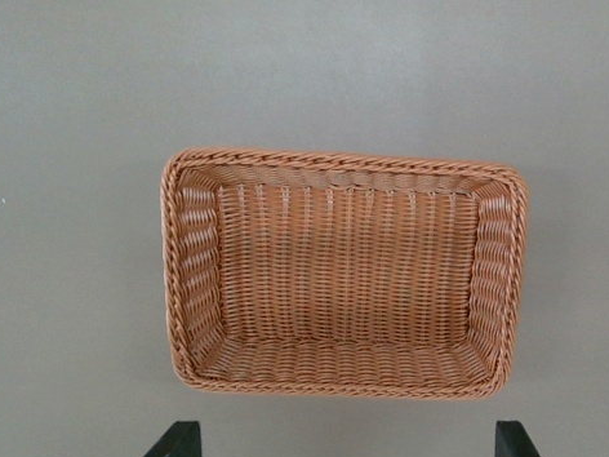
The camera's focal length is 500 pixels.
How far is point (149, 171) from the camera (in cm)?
51.3
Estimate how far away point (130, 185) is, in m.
0.516
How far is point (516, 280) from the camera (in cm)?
48.9
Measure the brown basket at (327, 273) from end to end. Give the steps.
Actual span ≈ 34.0 cm
Endpoints: (165, 267), (520, 282)
Span in the image = √((520 − 165)² + (282 − 267)²) = 355 px
